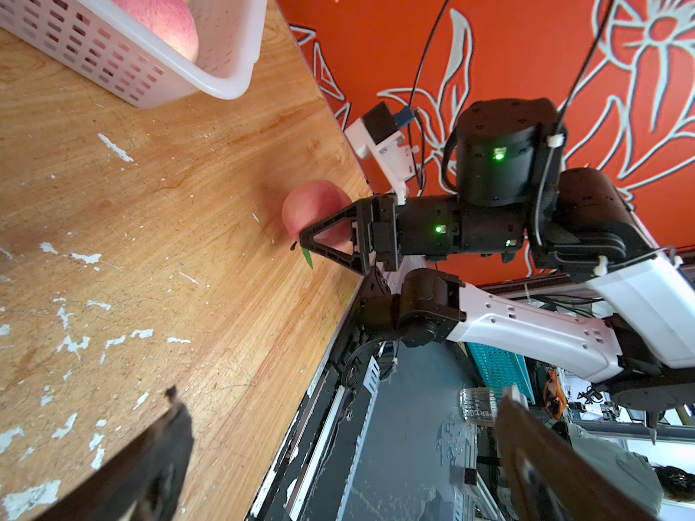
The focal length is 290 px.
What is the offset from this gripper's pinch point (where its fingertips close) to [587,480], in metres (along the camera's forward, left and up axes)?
(-0.031, -0.055, 0.004)

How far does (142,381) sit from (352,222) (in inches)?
8.68

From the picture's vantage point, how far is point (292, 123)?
0.43m

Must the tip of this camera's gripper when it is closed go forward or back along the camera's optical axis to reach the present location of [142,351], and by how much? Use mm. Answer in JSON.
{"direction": "forward", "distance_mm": 121}

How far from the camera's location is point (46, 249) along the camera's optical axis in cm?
18.4

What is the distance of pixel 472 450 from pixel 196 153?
2.766 ft

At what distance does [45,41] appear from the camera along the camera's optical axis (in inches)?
7.27

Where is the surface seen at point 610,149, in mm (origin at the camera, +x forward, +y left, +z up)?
(511, -443, 177)

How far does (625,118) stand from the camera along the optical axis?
1.582 ft

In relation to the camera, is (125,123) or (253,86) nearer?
(125,123)

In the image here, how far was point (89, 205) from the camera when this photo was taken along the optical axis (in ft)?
0.68

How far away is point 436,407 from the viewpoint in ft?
2.06

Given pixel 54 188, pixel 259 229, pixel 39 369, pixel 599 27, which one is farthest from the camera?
pixel 599 27

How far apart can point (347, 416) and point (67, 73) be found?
43.2 centimetres

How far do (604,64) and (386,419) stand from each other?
1.994 ft

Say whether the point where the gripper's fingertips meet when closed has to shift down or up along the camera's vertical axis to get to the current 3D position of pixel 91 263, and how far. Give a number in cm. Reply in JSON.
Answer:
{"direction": "up", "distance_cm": 4.6}

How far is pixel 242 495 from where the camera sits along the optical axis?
10.17 inches

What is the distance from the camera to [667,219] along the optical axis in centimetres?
54.1

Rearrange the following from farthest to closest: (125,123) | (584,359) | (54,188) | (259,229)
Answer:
1. (584,359)
2. (259,229)
3. (125,123)
4. (54,188)

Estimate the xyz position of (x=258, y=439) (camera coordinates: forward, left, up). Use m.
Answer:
(0.280, 0.086, -0.161)

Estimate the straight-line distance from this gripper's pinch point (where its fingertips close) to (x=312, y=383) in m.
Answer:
0.28

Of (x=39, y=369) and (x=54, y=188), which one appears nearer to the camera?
(x=39, y=369)

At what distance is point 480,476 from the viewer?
70.3 cm

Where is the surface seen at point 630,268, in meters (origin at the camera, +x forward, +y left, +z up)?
(0.250, -0.231, -0.006)

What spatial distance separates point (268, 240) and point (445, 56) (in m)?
0.44

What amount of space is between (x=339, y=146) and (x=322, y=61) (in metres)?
0.18

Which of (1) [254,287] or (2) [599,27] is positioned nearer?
(1) [254,287]
